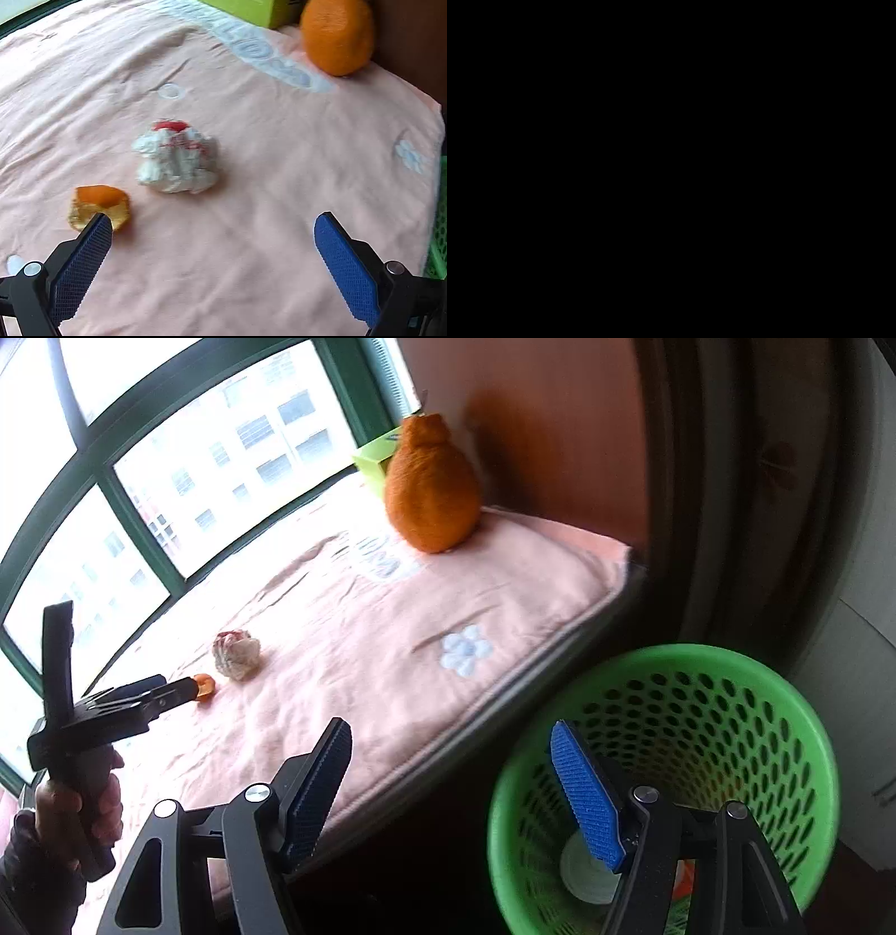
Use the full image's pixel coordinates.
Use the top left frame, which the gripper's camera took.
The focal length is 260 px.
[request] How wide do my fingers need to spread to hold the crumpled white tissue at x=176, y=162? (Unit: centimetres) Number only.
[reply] 5.5
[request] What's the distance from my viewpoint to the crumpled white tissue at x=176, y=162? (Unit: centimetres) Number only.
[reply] 17.4
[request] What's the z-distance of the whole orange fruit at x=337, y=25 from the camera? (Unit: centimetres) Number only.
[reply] 26.3
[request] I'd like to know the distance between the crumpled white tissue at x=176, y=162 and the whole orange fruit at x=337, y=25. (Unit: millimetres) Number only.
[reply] 252
